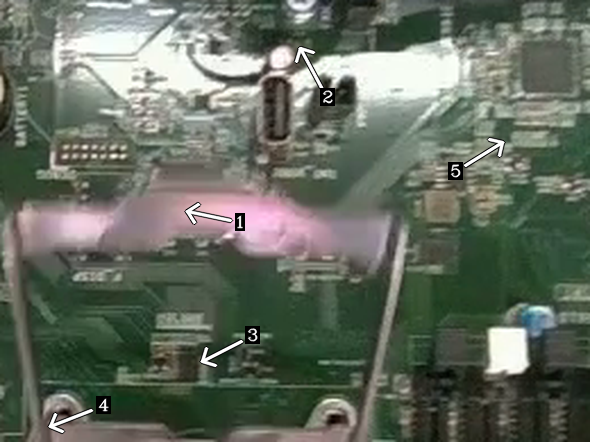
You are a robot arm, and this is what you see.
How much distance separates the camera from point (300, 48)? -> 19.4 cm
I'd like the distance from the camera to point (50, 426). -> 17.5 cm
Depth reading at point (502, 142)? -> 19.6 cm
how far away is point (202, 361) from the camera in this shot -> 18.2 cm
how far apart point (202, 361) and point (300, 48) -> 6.8 cm
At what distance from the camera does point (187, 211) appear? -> 18.7 cm
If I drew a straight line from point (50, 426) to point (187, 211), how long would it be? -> 5.2 cm
